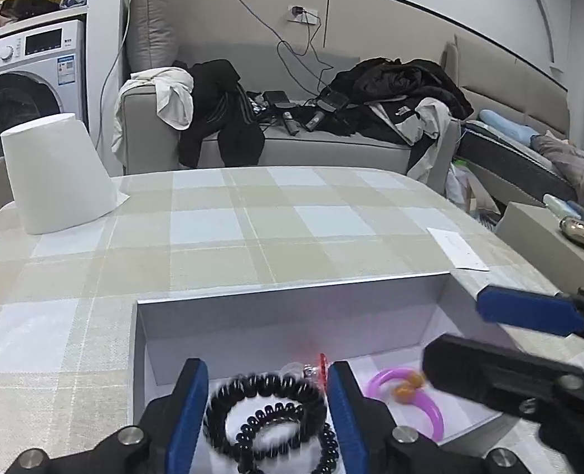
If I'm looking through this camera, how far away is the open grey box near (x=292, y=297)? No need to be exact. Say it as you would aloud.
Answer:
seventeen centimetres
At what distance from the camera does the point at (x=345, y=136) appear? No need to be exact. Say it as you would aloud.
Answer:
one hundred twenty-nine centimetres
Camera distance of the point at (x=471, y=447)? No need to be exact. Say it as you would aloud.
Answer:
twelve centimetres
